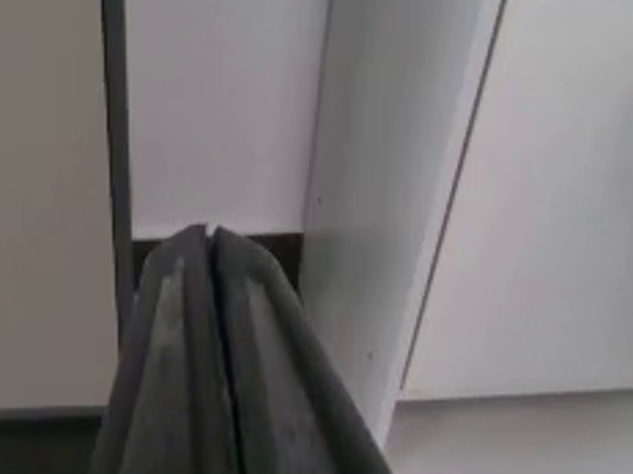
<question>Please report the distance between the lens and point (x=385, y=58).
A. 64.9 cm
B. 114.3 cm</question>
<answer>A. 64.9 cm</answer>
<question>Distance between point (x=36, y=215) and point (x=313, y=83) please
A. 115.2 cm
B. 65.3 cm
C. 37.0 cm</question>
<answer>C. 37.0 cm</answer>
<question>Camera distance of point (x=42, y=212)?
A. 106.8 cm
B. 52.5 cm</question>
<answer>B. 52.5 cm</answer>
<question>Find the real distance, not the image one, between point (x=42, y=212) and point (x=289, y=102).
A. 108.7 cm
B. 62.7 cm
C. 36.2 cm</question>
<answer>C. 36.2 cm</answer>
<question>ok so point (x=439, y=75) and point (x=289, y=102), which one is further away from the camera in this shot
A. point (x=439, y=75)
B. point (x=289, y=102)</question>
<answer>B. point (x=289, y=102)</answer>
<question>How far away from the viewer does point (x=36, y=215) sit?
A. 78.4 cm
B. 52.6 cm</question>
<answer>B. 52.6 cm</answer>
<question>Calculate the distance from point (x=439, y=75) to point (x=385, y=58).
A. 5.7 cm
B. 9.9 cm
C. 17.2 cm
D. 3.3 cm</question>
<answer>B. 9.9 cm</answer>
